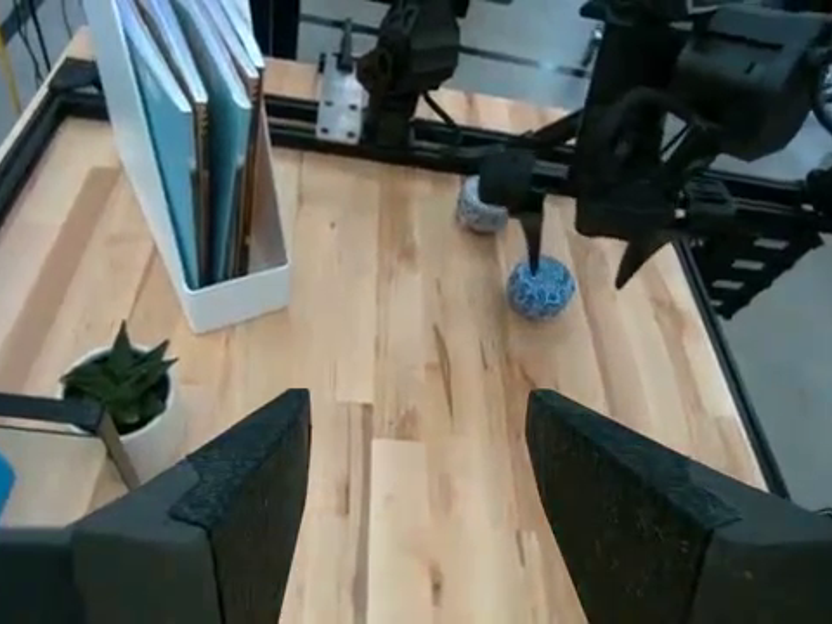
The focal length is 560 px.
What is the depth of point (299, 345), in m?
0.51
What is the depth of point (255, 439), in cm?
8.1
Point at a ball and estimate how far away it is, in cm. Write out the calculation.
Position in the image: (539, 292)
Endpoints: (525, 317), (554, 259)
Size in the image = sqrt((554 - 525)^2 + (317 - 259)^2) = 65 px
Actual size: about 6.5 cm
Distance from the camera = focal length * actual size / size in the image = 560 * 6.5 / 65 = 56.0 cm
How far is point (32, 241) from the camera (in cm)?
52.0
